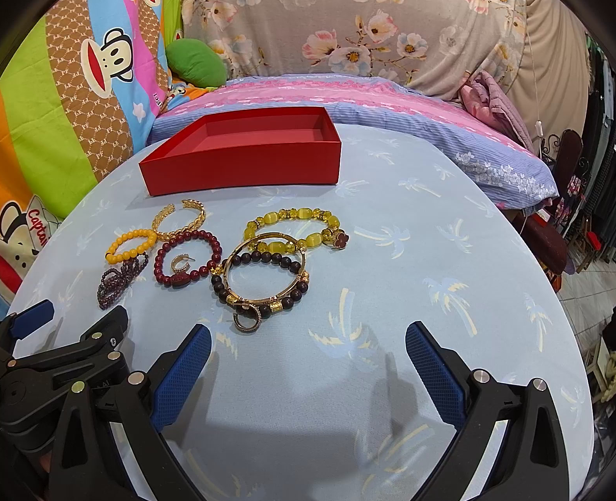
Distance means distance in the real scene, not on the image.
| the spot at pixel 344,118–the spot at pixel 282,269 distance | 46.3 centimetres. |
| the spot at pixel 282,269 depth | 17.8 centimetres. |
| distance from camera to the spot at pixel 393,132 | 45.4 centimetres. |
| closer to viewer the spot at pixel 344,118 vs the spot at pixel 287,261 | The spot at pixel 287,261. |
